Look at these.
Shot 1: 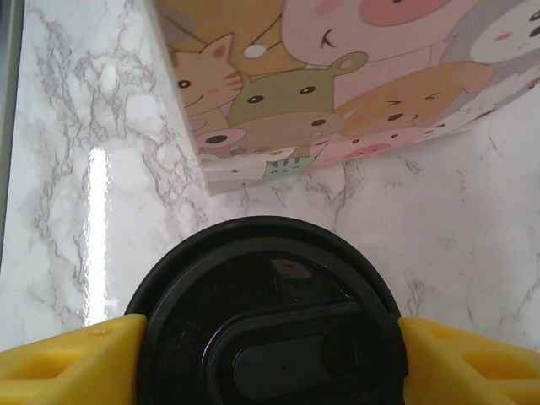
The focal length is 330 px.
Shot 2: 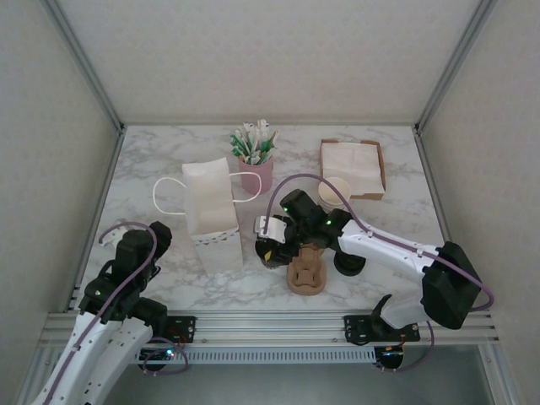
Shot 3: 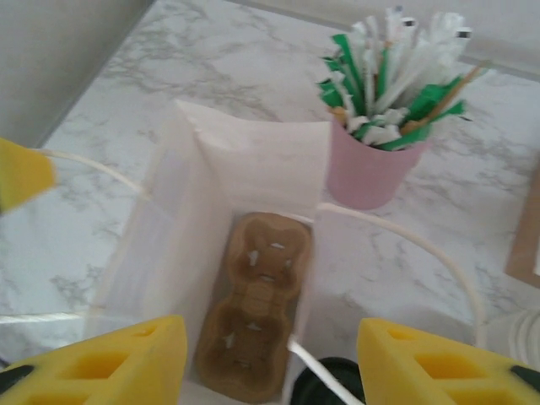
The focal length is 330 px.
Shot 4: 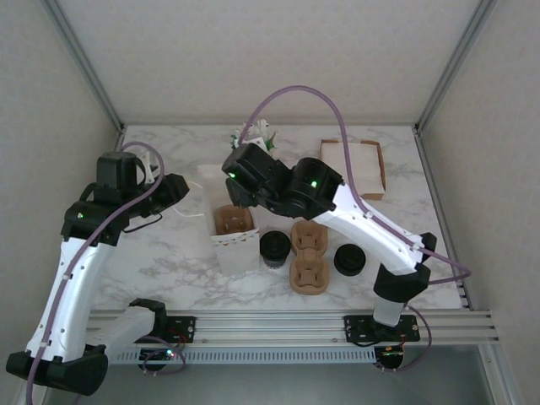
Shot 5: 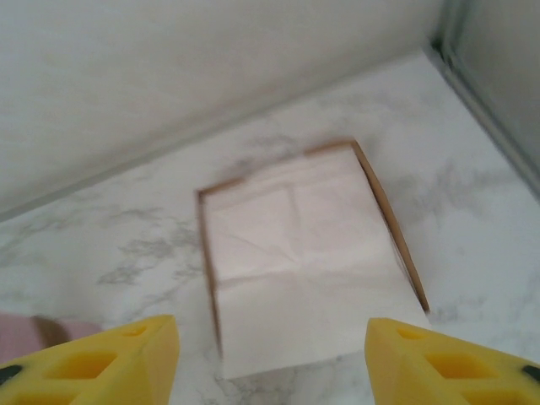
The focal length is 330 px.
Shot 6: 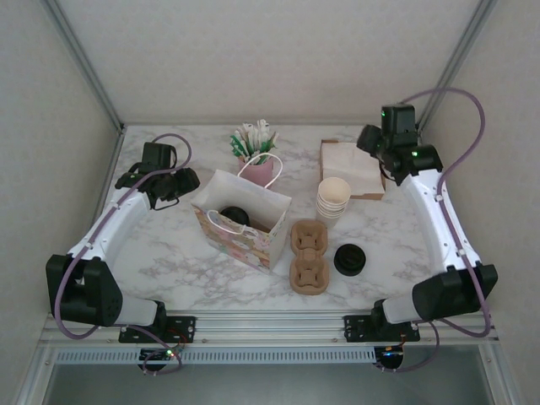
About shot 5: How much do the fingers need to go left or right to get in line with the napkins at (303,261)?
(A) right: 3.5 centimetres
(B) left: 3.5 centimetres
(A)

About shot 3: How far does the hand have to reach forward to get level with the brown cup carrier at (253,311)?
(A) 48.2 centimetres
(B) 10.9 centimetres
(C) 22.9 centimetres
(C)

